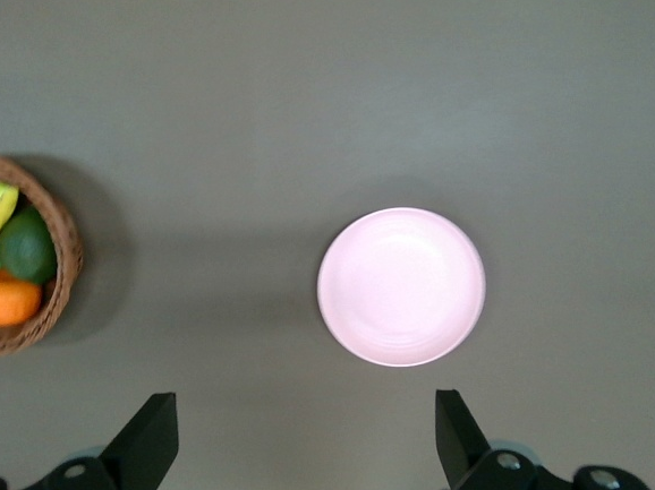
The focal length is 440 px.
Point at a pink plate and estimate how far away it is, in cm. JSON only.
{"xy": [402, 274], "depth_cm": 54.2}
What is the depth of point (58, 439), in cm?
60.1
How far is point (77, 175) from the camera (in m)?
0.546
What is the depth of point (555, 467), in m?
0.578
